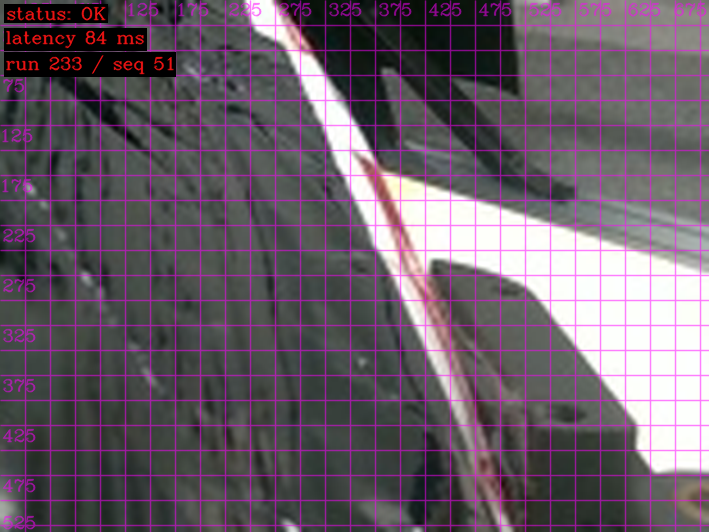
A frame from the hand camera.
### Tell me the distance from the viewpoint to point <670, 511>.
0.07 meters

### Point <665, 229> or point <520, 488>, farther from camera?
point <665, 229>

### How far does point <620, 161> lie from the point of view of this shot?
1.56 meters

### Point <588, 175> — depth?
1.56 meters

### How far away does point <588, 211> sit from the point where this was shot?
1.49 meters

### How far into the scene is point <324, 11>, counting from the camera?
1.61 meters

